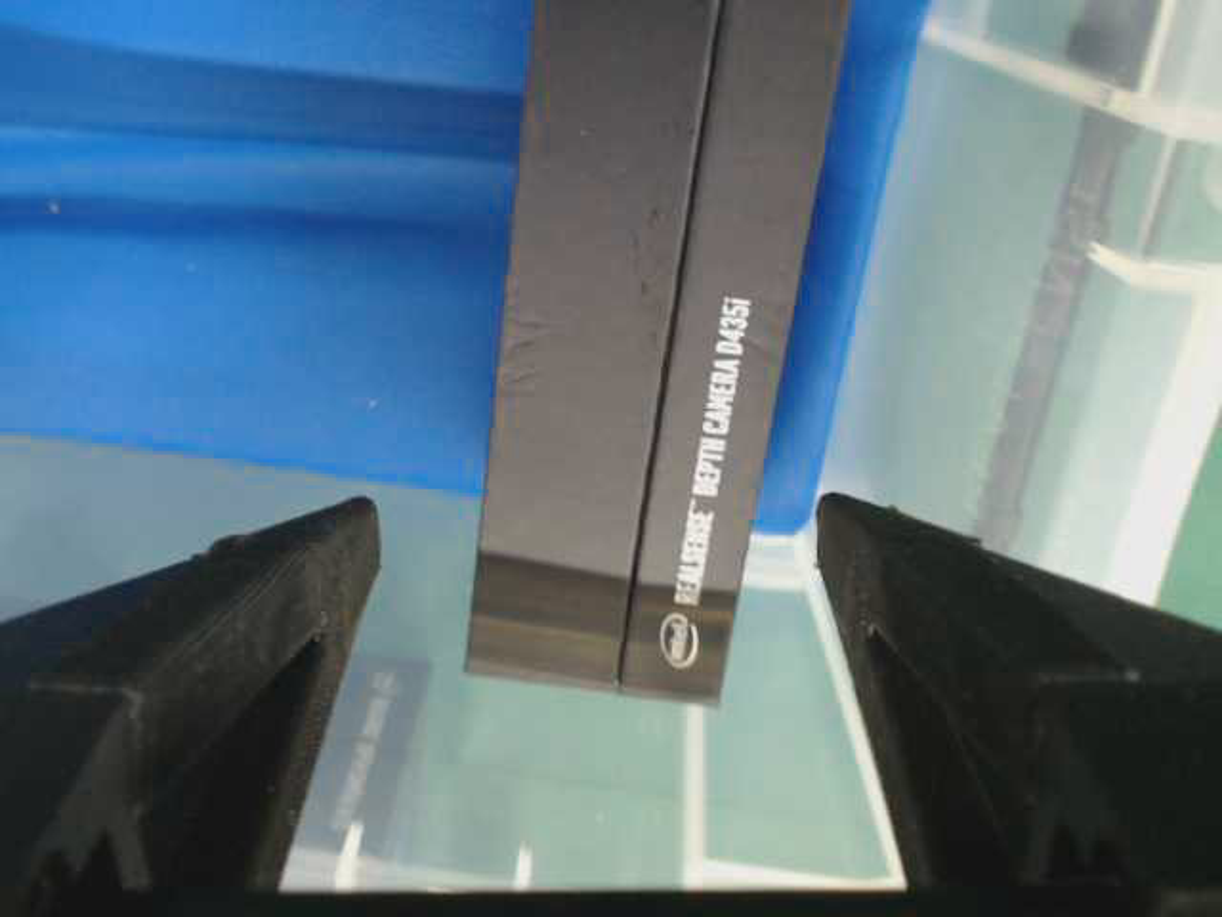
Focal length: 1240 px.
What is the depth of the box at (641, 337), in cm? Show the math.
Actual span ≈ 5.1 cm
Edge pixels: (503, 322), (785, 353)
Span in pixels = √((785 − 503)² + (353 − 322)²) = 284 px
Depth = focal length × actual span / span in pixels = 1240 × 5.1 / 284 = 22.3 cm
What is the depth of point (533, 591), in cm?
24.1
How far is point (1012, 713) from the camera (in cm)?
10.1
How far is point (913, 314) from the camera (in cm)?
28.6
